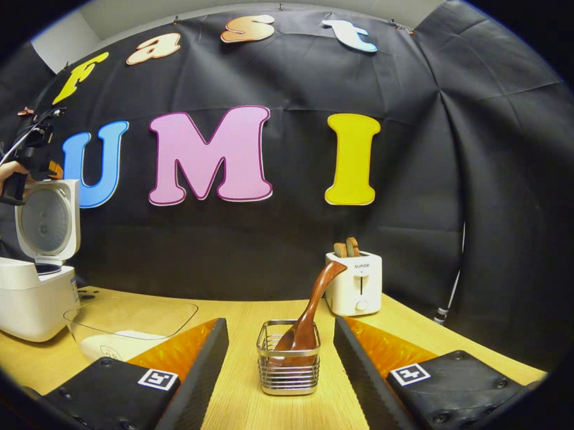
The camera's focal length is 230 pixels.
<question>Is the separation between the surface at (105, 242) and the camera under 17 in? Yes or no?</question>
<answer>no</answer>
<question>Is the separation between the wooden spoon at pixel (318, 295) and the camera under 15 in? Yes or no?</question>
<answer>yes</answer>
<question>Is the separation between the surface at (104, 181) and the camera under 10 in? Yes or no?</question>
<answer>no</answer>
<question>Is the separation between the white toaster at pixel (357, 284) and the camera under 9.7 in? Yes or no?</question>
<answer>no</answer>
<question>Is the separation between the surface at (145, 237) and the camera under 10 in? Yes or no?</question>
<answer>no</answer>
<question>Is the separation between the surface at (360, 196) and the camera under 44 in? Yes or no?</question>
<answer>yes</answer>
